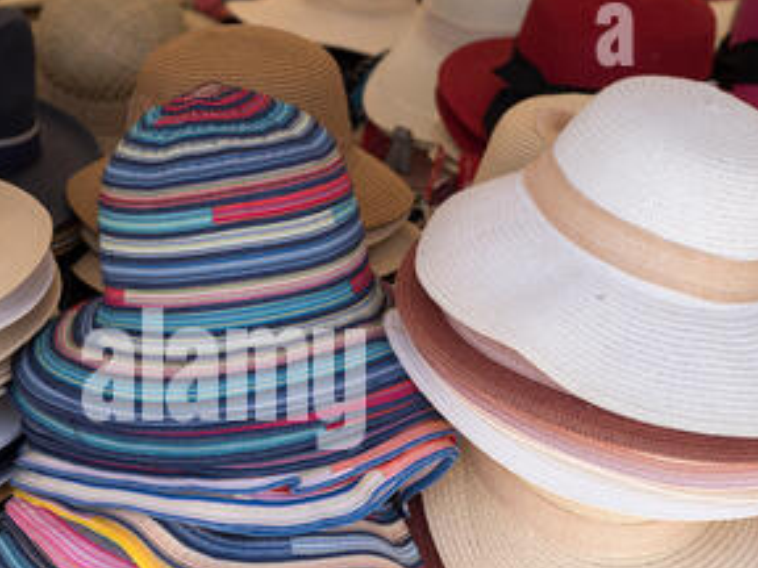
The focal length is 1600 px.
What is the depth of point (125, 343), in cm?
108.0
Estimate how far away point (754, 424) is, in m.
0.972
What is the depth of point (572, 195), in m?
1.019
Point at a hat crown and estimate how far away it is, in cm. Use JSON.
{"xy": [227, 198], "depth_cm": 105.1}
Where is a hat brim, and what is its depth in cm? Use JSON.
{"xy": [361, 174], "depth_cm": 143.6}
